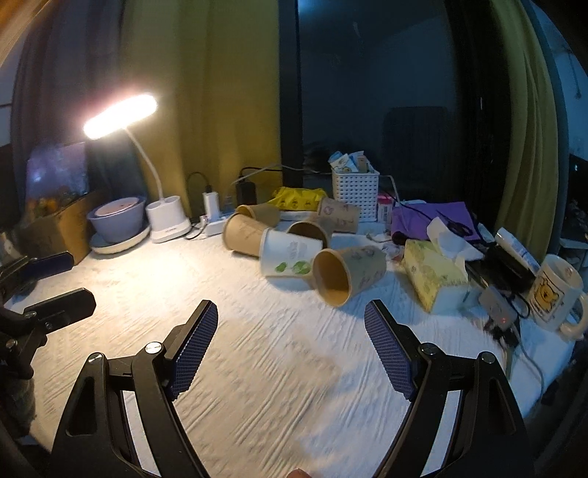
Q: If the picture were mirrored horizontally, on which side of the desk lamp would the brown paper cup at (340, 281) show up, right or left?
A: Left.
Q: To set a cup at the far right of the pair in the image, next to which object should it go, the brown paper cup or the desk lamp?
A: The brown paper cup.
